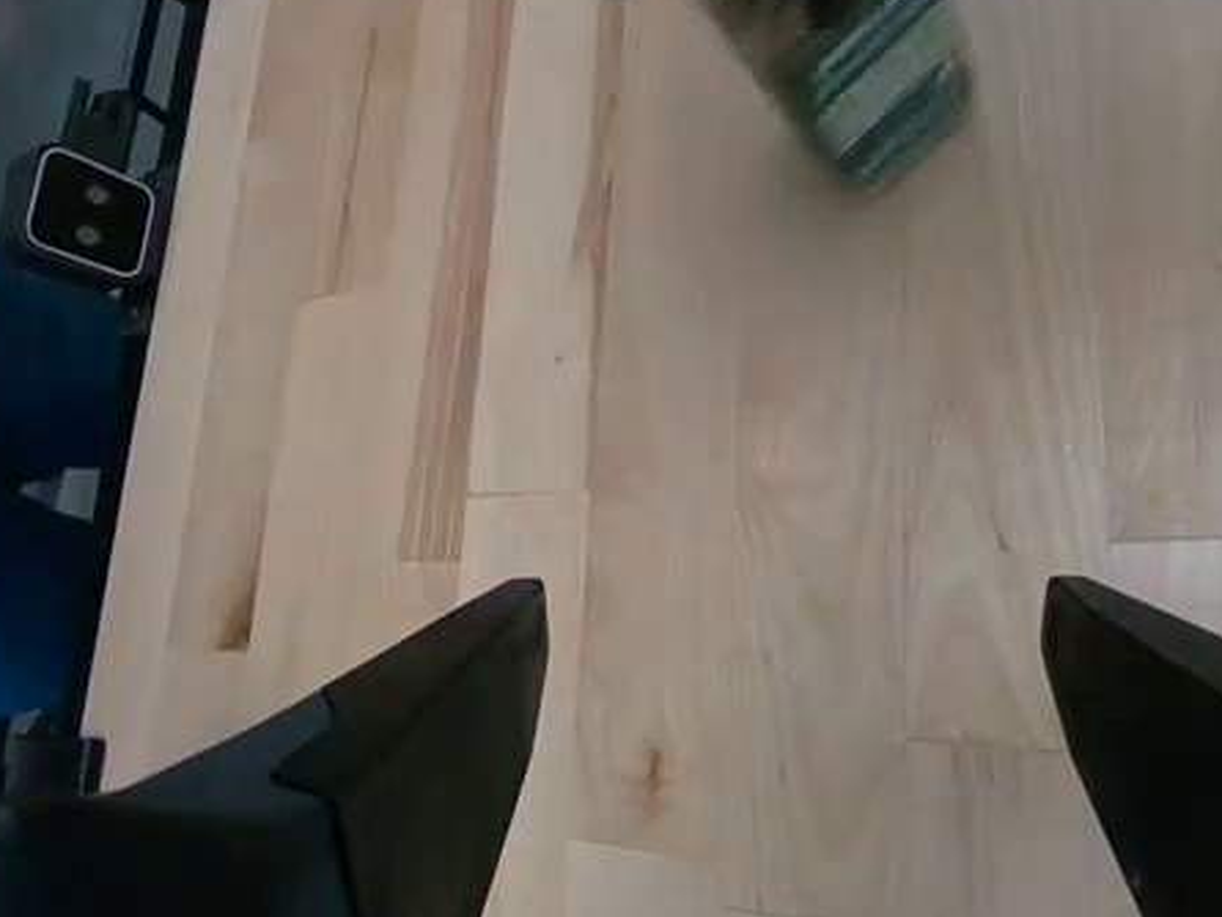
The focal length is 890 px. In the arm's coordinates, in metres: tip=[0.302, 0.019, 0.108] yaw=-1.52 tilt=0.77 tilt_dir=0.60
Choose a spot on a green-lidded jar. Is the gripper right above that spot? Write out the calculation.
Green-lidded jar: pixel (838, 28)
Where the gripper would land: (977, 658)
Error right in the image ~ -0.004 m
Error up in the image ~ 0.118 m
Image right, in the arm's axes = (cos(yaw), sin(yaw)) = (cos(-1.52), sin(-1.52)) = (0.051, -0.999)
Image up, in the arm's axes = (-sin(yaw), cos(yaw)) = (0.999, 0.051)
Move = error right * image right + error up * image up = -0.004 * (0.051, -0.999) + 0.118 * (0.999, 0.051) = (0.118, 0.010) m
Goal = tip + move = (0.302, 0.019) + (0.118, 0.010) = (0.420, 0.029) m
Length of the move = sqrt(0.118**2 + 0.010**2) = 0.118 m
Lined up (within 0.02 m)? 0.118 >= 0.02, so no
